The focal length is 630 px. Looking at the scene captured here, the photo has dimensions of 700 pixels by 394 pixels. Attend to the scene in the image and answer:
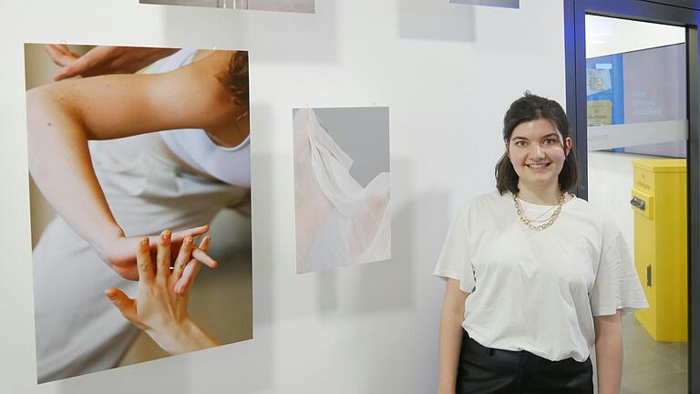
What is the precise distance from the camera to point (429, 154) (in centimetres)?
212

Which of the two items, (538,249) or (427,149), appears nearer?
(538,249)

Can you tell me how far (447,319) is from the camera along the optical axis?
1.91m

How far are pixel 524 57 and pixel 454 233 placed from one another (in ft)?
2.72

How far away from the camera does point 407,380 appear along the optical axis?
213 centimetres

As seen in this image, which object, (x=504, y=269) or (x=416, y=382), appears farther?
(x=416, y=382)

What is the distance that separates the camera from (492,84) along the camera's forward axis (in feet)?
7.39

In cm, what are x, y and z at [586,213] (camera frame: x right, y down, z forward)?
(69, 5, 184)

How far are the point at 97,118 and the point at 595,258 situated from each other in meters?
1.38

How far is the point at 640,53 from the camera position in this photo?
2.74 m

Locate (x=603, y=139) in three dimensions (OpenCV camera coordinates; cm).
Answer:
(106, -24, 264)

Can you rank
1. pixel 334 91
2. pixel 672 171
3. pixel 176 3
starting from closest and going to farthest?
pixel 176 3, pixel 334 91, pixel 672 171

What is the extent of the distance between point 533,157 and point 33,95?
4.18ft

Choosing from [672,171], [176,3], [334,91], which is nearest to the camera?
[176,3]

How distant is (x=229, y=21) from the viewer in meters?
1.72

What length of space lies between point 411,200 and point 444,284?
0.33 metres

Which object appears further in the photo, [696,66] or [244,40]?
[696,66]

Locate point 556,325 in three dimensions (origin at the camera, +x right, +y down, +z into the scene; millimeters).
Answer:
(573, 356, 1755)

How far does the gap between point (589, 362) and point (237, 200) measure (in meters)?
1.15

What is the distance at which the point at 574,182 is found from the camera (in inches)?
74.7

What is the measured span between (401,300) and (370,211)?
0.40 metres

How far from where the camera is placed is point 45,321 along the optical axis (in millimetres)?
1412

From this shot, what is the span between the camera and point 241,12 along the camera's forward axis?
174 centimetres
